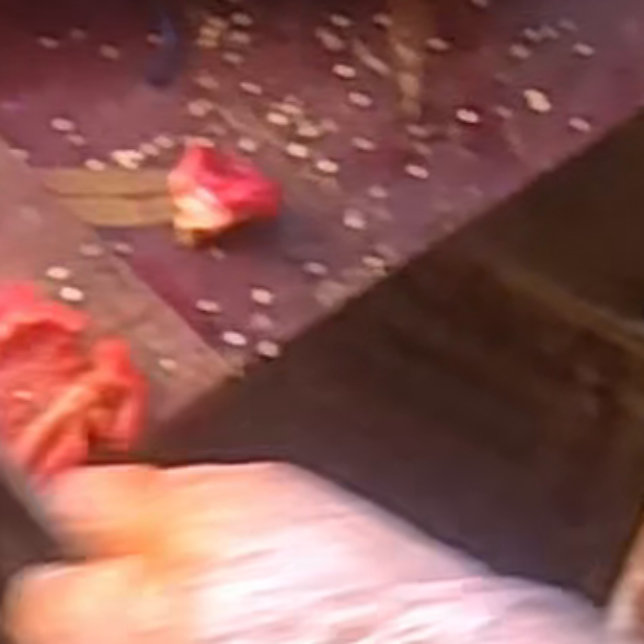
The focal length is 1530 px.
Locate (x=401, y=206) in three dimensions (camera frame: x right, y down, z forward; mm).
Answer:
(27, -40, 528)

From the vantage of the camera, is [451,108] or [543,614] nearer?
[543,614]

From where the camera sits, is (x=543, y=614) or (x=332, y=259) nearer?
(x=543, y=614)

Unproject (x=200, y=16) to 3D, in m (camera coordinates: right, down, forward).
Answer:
(-0.045, -0.115, 0.566)

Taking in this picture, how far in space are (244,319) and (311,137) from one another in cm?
8.0

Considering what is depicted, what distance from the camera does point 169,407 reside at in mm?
462

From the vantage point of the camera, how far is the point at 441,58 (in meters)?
0.564

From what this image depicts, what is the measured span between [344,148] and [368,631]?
276 millimetres

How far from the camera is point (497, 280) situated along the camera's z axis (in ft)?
2.011

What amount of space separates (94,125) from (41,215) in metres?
0.052

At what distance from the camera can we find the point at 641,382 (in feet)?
1.999

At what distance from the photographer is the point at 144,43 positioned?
0.555m

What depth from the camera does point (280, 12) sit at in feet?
1.872

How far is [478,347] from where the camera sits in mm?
646

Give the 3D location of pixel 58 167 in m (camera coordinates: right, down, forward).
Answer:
(-0.091, -0.053, 0.522)

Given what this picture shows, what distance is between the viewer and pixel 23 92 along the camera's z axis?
538mm

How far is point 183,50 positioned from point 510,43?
0.122 m

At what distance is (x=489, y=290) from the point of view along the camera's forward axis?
61.7cm

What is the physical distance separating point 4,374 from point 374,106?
0.573ft

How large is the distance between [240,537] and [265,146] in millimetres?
254
